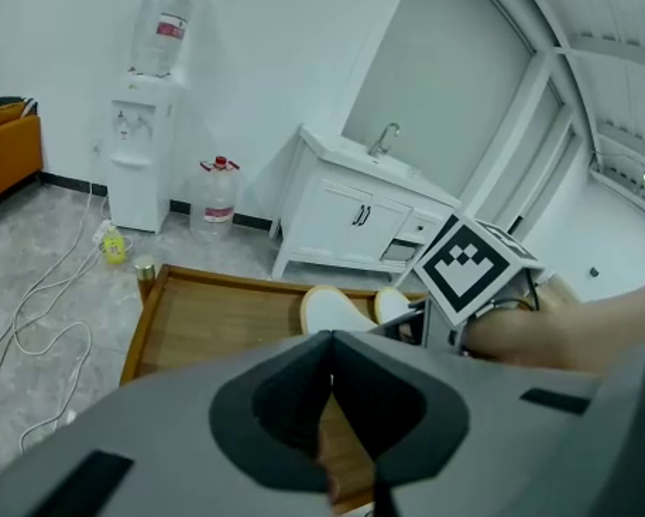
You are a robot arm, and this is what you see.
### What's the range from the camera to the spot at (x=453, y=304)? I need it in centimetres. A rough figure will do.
About 14 cm

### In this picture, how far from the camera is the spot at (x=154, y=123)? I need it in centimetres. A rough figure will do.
About 72 cm

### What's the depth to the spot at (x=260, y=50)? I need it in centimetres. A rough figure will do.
About 78 cm

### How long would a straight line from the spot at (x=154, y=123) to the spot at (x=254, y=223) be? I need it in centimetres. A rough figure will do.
About 92 cm

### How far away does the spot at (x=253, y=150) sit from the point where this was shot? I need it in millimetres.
About 1164 mm

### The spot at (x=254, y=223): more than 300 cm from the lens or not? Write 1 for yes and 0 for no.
0

